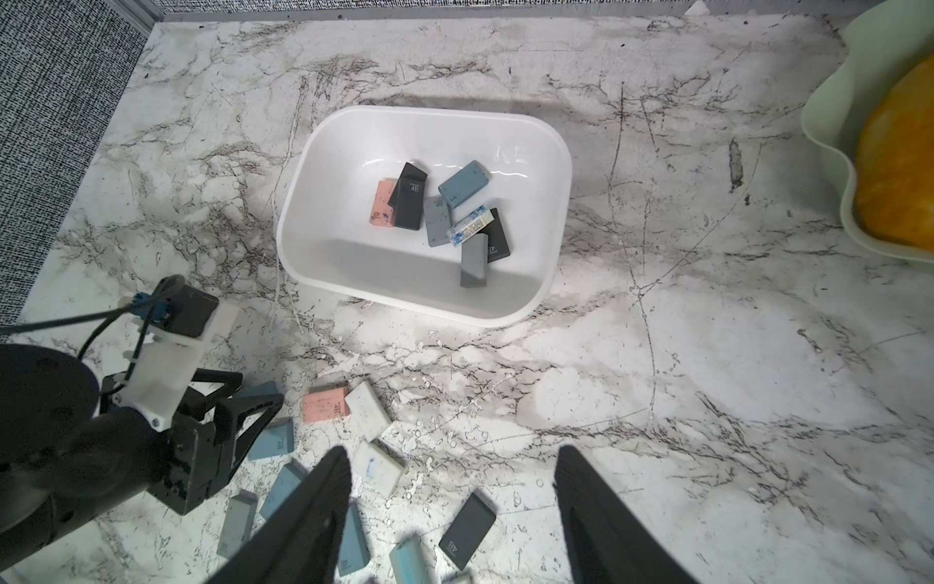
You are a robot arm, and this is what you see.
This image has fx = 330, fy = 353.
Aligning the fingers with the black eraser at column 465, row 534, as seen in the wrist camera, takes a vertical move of 196 mm down.
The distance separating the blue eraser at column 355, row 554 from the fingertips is 255 mm.
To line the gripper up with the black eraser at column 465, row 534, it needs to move 7 mm to the right.
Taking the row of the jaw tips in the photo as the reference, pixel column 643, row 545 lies below it.
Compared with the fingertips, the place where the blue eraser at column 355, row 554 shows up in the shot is lower.
